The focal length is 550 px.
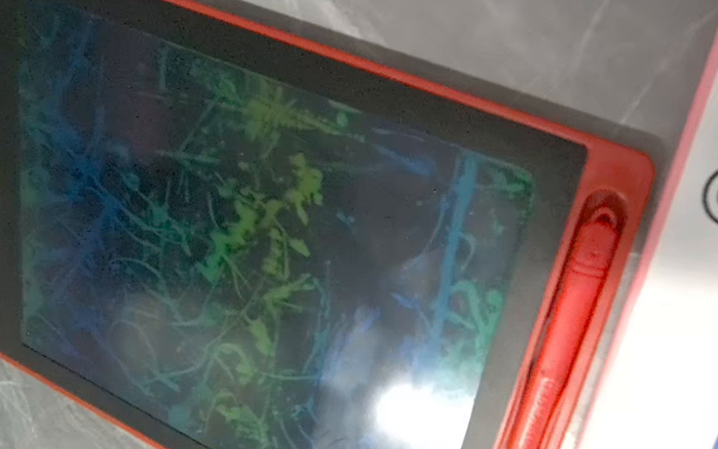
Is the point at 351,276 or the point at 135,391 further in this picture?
the point at 135,391

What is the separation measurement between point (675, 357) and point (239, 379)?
12.9cm

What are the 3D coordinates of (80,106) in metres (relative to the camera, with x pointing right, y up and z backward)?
(-0.084, 0.033, -0.187)

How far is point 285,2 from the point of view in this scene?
15.1 cm

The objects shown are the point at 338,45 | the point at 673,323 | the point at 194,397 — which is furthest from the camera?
the point at 194,397

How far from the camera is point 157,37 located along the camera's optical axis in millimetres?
169

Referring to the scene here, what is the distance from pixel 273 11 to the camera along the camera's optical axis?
153mm

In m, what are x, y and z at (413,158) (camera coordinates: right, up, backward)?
(0.015, 0.015, -0.141)

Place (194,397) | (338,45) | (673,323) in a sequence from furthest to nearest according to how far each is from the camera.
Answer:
(194,397) > (338,45) > (673,323)

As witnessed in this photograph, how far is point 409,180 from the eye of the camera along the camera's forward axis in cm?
14.3

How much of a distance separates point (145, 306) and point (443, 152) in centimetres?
11.5

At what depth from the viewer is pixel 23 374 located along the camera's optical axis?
235 mm

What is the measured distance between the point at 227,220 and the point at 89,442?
0.388 feet

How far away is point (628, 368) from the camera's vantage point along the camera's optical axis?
125 millimetres

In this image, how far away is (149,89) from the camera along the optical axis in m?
0.174

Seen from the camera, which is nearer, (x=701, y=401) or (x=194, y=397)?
(x=701, y=401)

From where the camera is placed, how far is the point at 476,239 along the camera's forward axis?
0.451 ft

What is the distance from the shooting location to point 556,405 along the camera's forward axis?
0.443 ft

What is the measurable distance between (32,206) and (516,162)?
0.166m

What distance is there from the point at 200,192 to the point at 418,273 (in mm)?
71

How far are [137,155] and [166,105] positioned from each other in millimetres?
19

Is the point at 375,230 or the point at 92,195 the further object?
the point at 92,195

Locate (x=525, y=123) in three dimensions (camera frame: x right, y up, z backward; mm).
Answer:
(39, 22, -127)
